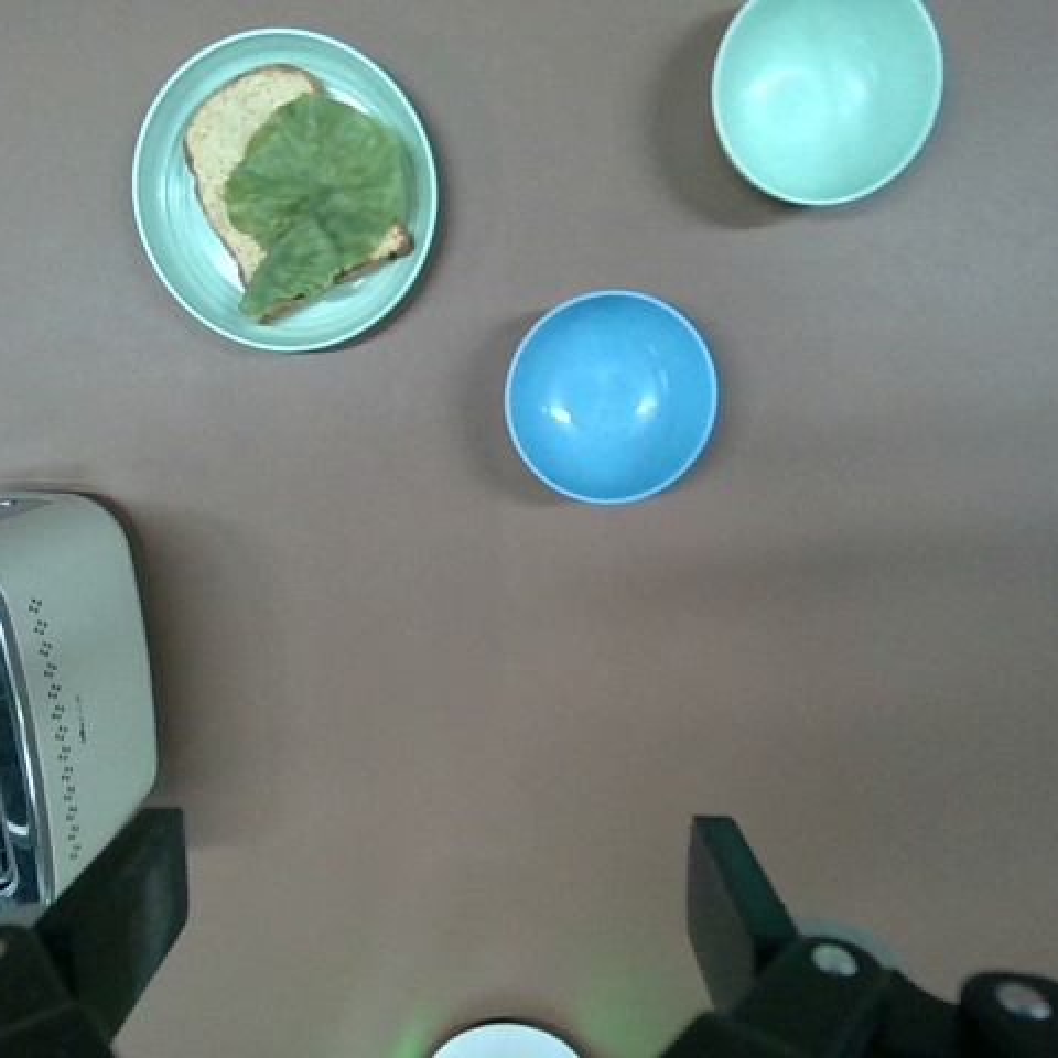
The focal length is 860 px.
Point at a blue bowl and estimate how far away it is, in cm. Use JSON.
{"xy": [609, 386], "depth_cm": 57.8}
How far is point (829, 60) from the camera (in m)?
0.539
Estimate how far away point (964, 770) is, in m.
0.650
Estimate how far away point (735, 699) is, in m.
0.643
